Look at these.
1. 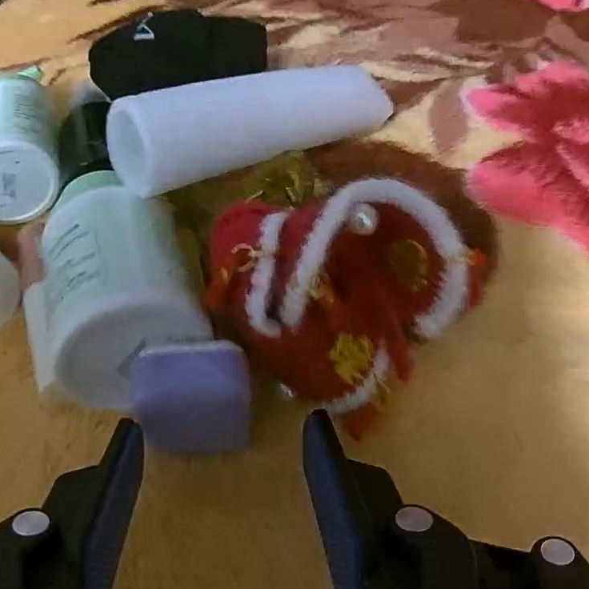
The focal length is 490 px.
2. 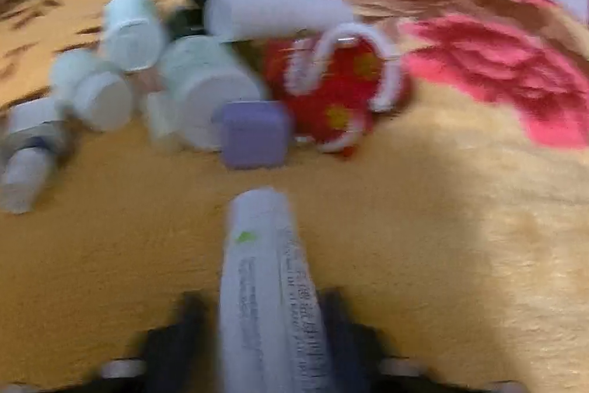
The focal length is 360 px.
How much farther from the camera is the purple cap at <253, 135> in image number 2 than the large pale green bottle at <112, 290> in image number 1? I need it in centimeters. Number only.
4.2
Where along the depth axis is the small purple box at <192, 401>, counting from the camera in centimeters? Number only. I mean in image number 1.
12.4
